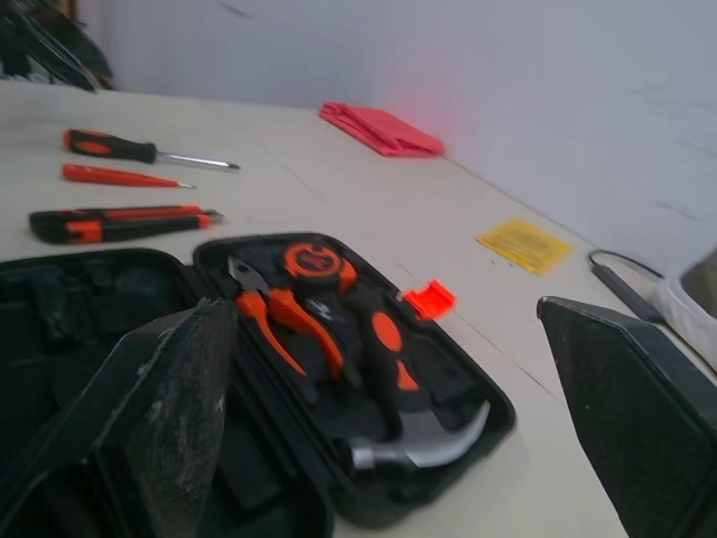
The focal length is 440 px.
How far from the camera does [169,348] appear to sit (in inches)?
2.70

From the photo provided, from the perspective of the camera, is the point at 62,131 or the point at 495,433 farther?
the point at 62,131

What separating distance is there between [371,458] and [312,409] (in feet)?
0.144

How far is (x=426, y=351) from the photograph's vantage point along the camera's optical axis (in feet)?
1.051

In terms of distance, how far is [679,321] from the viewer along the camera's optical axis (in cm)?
48.4

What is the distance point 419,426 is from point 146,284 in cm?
20.9

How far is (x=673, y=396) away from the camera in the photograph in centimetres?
6.0

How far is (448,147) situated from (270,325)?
628mm

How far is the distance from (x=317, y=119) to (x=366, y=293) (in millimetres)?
618

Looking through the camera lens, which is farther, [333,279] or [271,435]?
[333,279]

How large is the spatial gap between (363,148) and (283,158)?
20.1 cm

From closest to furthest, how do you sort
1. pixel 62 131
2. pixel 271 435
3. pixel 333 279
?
pixel 271 435 → pixel 333 279 → pixel 62 131

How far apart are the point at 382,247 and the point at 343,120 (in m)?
0.431

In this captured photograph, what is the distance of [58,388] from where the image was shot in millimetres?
232

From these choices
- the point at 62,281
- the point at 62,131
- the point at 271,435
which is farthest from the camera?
the point at 62,131

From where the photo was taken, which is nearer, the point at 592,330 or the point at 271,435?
the point at 592,330

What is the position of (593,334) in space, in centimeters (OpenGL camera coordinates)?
(4.3, -1.2, -7.8)

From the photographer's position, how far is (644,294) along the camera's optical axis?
1.817 ft

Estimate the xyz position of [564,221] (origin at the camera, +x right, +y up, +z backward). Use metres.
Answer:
(0.334, 0.076, -0.706)

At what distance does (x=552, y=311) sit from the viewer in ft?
0.309

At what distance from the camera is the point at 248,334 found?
281 mm

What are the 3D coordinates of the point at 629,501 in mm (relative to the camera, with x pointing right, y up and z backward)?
(43, -37, -69)

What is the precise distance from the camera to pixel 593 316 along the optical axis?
79 millimetres
